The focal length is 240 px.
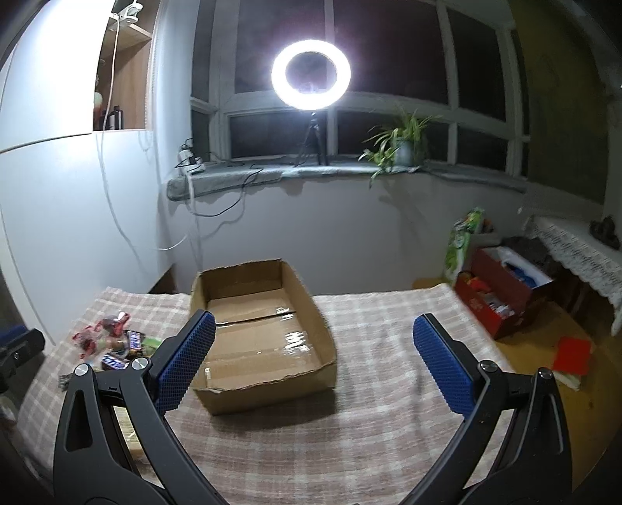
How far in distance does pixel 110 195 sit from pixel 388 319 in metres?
0.736

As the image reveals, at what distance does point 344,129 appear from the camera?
1.397 metres

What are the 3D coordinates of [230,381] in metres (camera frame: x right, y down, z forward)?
(-0.107, 0.177, 0.263)

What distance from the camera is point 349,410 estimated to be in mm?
231

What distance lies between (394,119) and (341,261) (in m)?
1.114

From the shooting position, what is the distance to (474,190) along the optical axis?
78.7 centimetres

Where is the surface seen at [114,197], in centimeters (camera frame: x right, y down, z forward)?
(-55.3, -13.4, 49.0)

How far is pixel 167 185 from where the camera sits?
0.726 metres

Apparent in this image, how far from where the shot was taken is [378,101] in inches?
51.89

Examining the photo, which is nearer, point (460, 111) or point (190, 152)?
point (190, 152)

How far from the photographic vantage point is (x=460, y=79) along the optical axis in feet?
3.951

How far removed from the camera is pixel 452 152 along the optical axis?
143.5 cm

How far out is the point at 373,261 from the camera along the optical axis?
2.898 feet

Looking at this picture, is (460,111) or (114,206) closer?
(114,206)

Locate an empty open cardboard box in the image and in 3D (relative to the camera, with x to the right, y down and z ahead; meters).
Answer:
(261, 326), at (-0.084, 0.132, 0.366)

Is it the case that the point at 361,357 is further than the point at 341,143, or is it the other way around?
the point at 341,143

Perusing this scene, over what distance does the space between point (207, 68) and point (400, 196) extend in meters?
1.364

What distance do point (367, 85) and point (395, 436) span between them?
5.483ft
